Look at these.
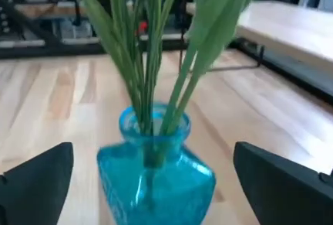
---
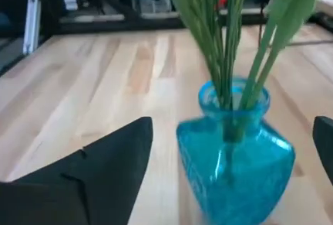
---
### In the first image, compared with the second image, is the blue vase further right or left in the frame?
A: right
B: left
B

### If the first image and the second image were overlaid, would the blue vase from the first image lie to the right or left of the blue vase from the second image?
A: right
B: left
B

